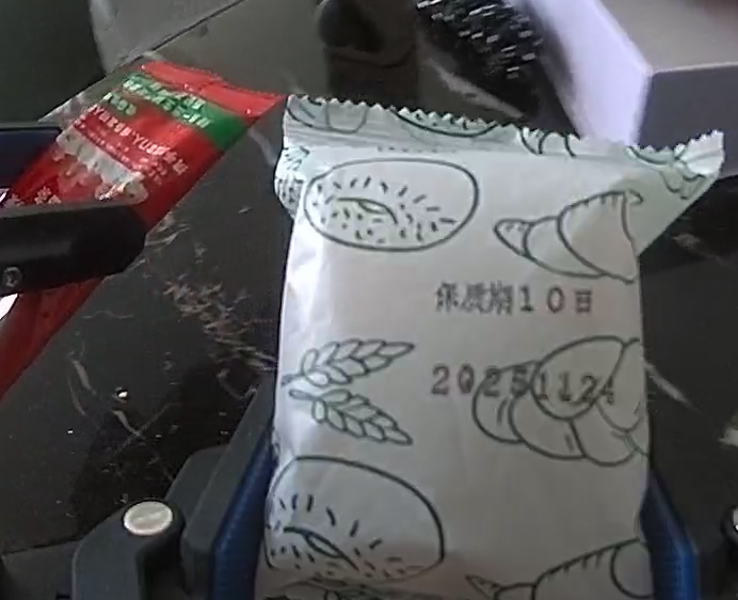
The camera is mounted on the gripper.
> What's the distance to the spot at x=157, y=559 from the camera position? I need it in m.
0.078 m
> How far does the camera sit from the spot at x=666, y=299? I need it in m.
0.207 m
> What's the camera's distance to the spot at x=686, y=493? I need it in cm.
8.1 cm
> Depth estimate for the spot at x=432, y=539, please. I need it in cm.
7.9 cm
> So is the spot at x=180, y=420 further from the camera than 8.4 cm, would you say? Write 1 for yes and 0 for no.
1
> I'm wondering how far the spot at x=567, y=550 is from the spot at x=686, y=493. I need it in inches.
0.8 in
